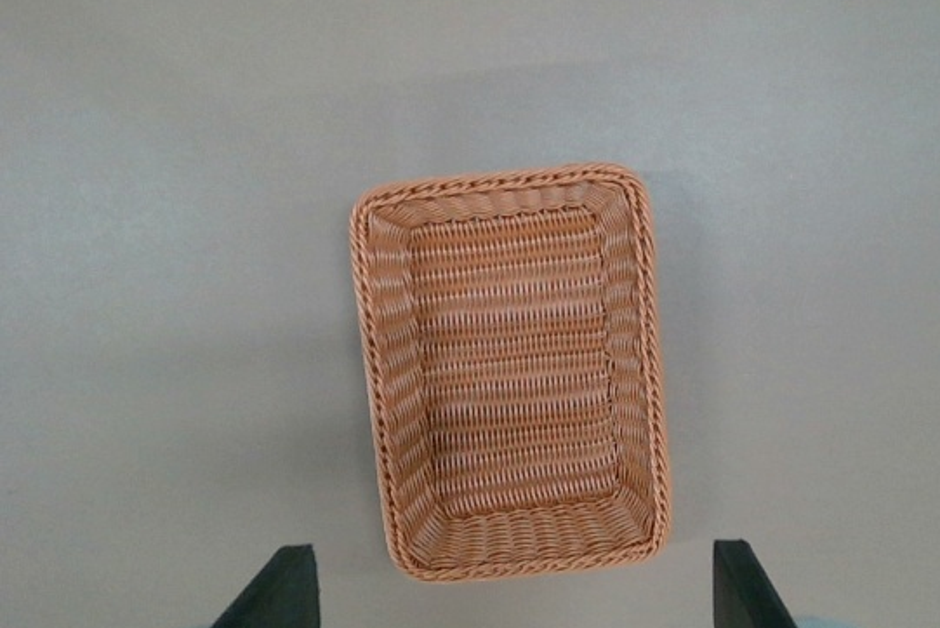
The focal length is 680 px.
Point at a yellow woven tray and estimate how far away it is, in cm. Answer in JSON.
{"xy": [508, 289], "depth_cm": 60.4}
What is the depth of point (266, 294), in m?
0.61
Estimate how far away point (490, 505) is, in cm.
63.1
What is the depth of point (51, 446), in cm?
62.4
